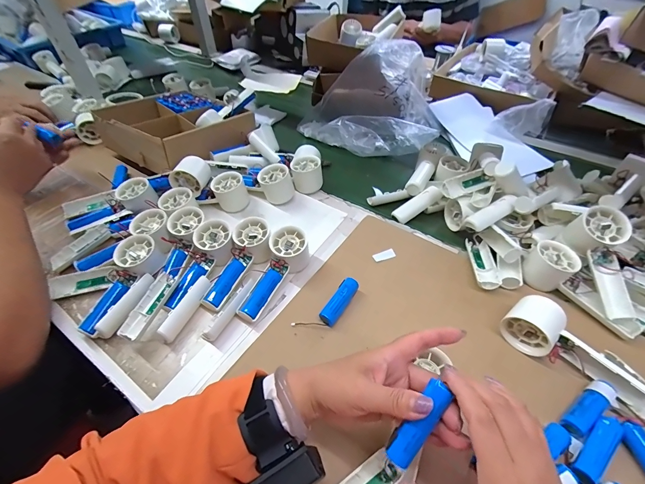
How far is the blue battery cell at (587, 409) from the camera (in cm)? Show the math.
Edge pixels: (609, 384), (568, 431)
Physical size ≈ 6.8 cm
Size in the image = √((609 - 568)² + (431 - 384)²) = 62 px
Focal length ≈ 320 px
Distance = focal length · physical size / size in the image = 320 · 6.8 / 62 = 35.1 cm
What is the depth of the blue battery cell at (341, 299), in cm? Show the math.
Edge pixels: (355, 280), (323, 323)
Physical size ≈ 7.6 cm
Size in the image = √((355 - 323)² + (323 - 280)²) = 54 px
Distance = focal length · physical size / size in the image = 320 · 7.6 / 54 = 45.0 cm
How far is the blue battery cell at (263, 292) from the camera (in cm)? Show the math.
Edge pixels: (276, 271), (245, 318)
Physical size ≈ 8.3 cm
Size in the image = √((276 - 245)² + (318 - 271)²) = 56 px
Distance = focal length · physical size / size in the image = 320 · 8.3 / 56 = 47.4 cm
